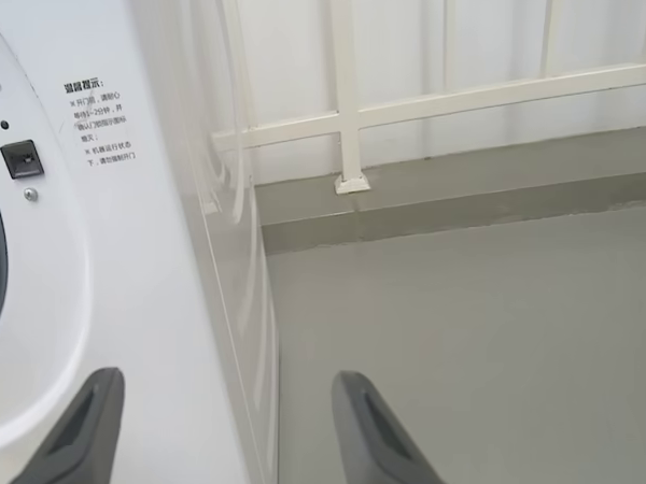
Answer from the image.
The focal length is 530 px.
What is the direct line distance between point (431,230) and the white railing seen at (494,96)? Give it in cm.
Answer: approx. 29.0 centimetres
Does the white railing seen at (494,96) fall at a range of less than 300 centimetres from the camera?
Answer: yes
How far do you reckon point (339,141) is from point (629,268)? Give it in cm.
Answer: approx. 56.4 centimetres
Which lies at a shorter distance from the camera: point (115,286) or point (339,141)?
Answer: point (115,286)
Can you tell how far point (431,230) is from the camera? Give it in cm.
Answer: approx. 117.9 centimetres
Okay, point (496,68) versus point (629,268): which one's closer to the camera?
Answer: point (629,268)
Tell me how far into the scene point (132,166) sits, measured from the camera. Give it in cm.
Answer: approx. 29.8 centimetres
